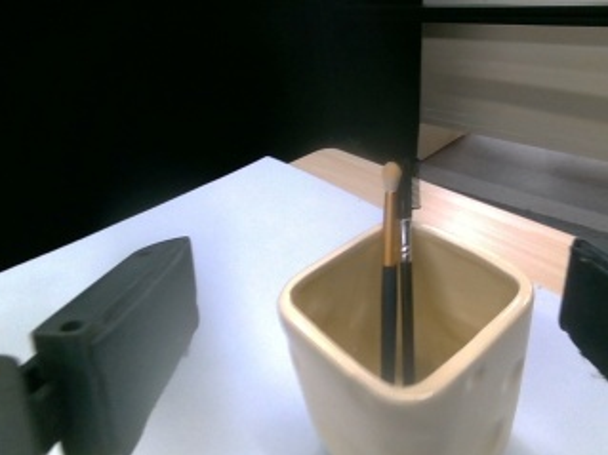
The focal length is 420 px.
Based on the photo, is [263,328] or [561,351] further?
[263,328]

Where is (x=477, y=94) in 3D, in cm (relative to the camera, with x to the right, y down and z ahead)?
(62.5, -48.1, 143.2)

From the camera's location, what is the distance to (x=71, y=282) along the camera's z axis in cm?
41.1

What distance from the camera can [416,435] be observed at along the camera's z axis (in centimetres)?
13.6

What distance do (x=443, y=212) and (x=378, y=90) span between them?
0.906 m

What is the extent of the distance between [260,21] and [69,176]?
0.574 metres

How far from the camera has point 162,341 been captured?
0.080 m

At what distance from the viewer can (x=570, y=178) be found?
61.63 inches

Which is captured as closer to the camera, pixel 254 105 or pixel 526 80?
pixel 254 105

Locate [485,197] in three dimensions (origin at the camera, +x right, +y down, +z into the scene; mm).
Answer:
(724, -122, 1590)

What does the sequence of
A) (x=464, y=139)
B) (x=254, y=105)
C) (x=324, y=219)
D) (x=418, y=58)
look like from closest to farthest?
1. (x=324, y=219)
2. (x=254, y=105)
3. (x=418, y=58)
4. (x=464, y=139)

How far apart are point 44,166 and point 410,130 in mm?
1016

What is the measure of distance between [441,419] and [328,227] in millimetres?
281

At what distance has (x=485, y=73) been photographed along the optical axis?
1374mm

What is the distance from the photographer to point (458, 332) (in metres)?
0.199

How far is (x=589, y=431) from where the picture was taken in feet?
0.666

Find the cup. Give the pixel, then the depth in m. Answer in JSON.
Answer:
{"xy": [429, 423], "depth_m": 0.132}

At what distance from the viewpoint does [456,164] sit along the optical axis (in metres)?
1.837
